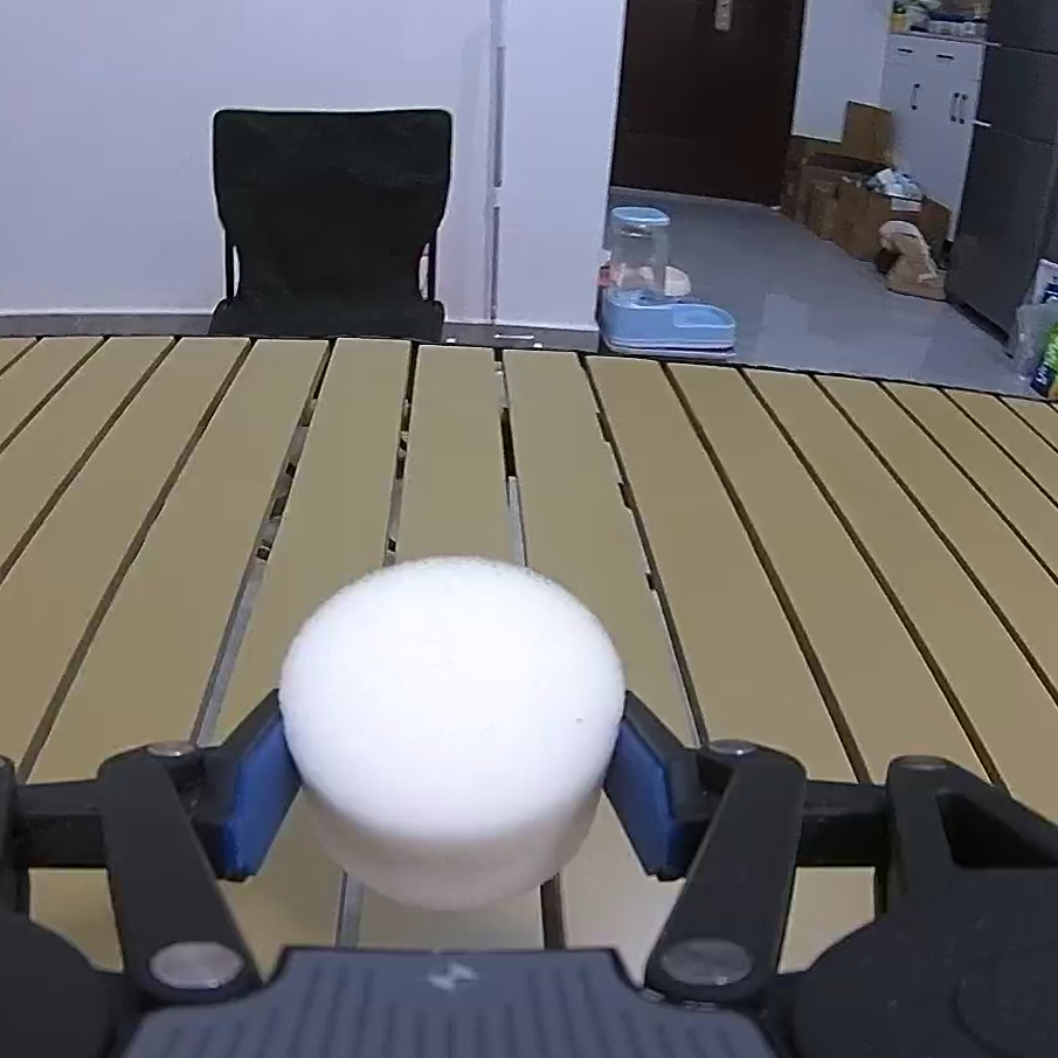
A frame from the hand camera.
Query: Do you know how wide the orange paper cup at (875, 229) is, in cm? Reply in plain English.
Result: No orange paper cup in view, so I can't say.
